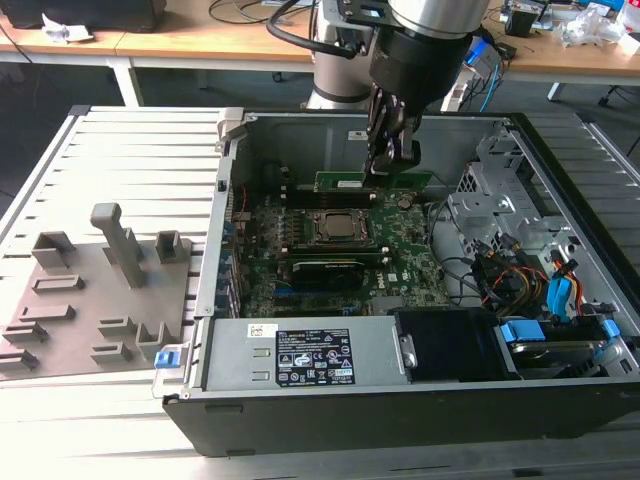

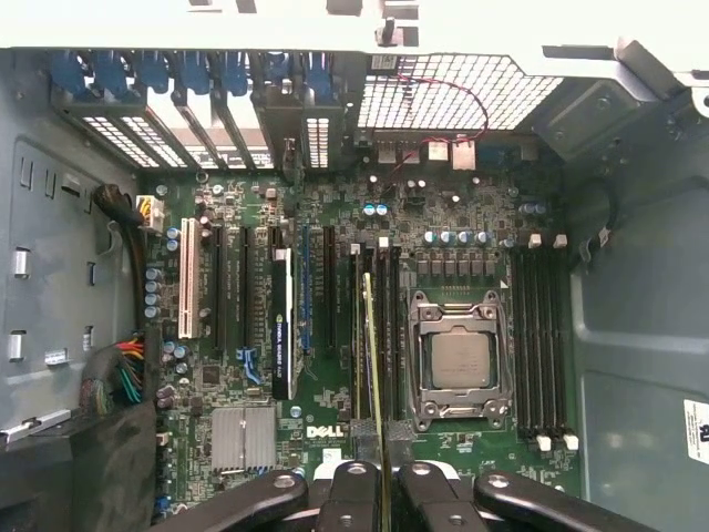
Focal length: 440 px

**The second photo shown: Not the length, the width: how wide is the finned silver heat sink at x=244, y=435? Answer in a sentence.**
To fit around the finned silver heat sink at x=244, y=435, the fingers should spread 4.5 cm.

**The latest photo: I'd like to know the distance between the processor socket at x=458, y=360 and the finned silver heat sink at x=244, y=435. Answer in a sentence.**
The segment joining the processor socket at x=458, y=360 and the finned silver heat sink at x=244, y=435 has a length of 16.3 cm.

